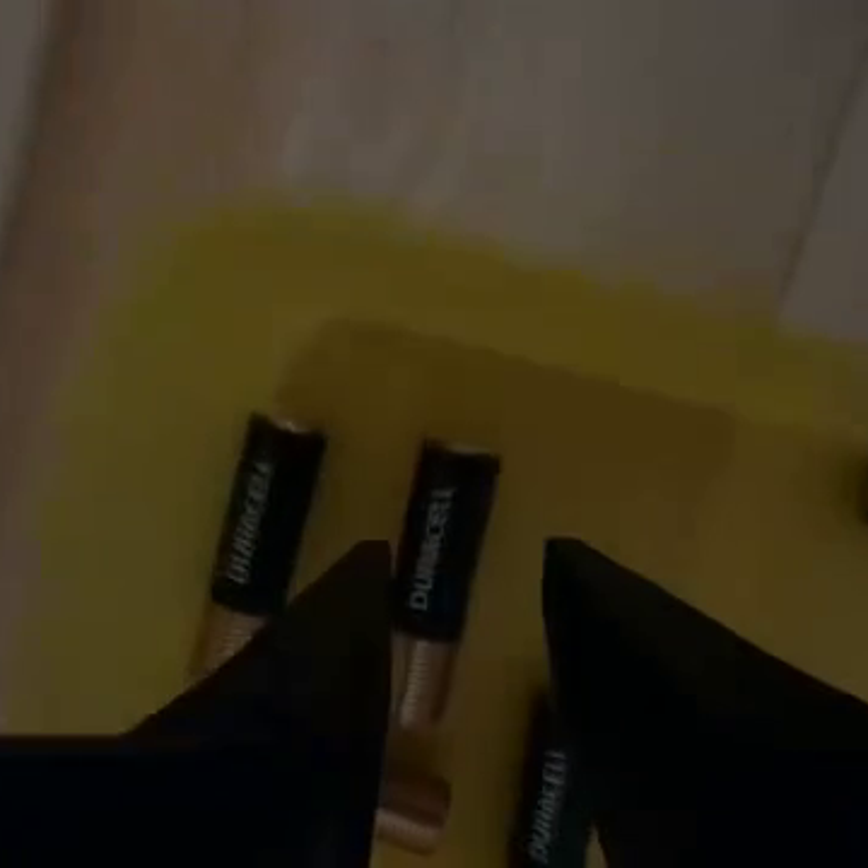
Along the gripper's axis, how far is the black-and-copper battery at (268, 497) ahead of the jaws? 2.3cm forward.
Is the black-and-copper battery at (268, 497) located on the left relative to the gripper in this image? yes
